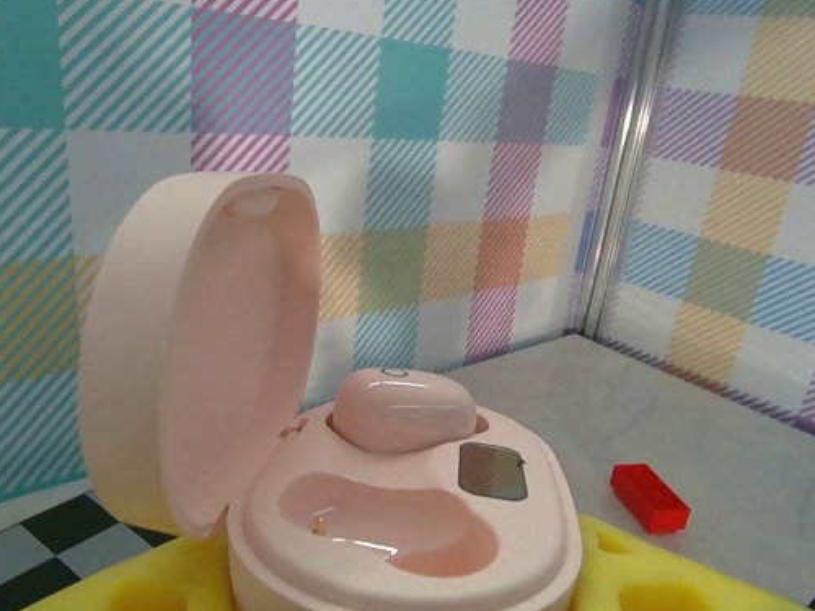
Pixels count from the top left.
What does the pink earbud measure lengthwise (mm)?
The maximum extent of the pink earbud is roughly 20 millimeters.
What's the 3D distance the pink earbud seen at x=390, y=411 to the charging case seen at x=408, y=579 (mm)?
Taking depth into account, the pink earbud seen at x=390, y=411 and the charging case seen at x=408, y=579 are 31 millimeters apart.
